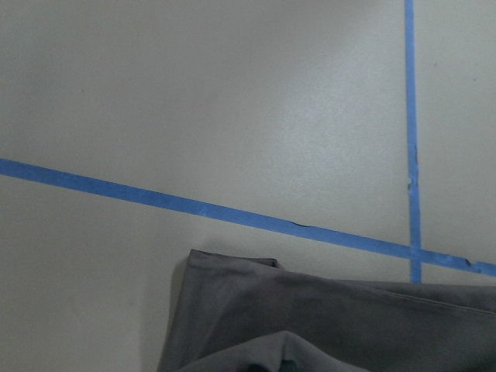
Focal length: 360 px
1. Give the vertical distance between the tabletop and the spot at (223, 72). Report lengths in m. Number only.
0.000
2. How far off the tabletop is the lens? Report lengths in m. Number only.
0.242
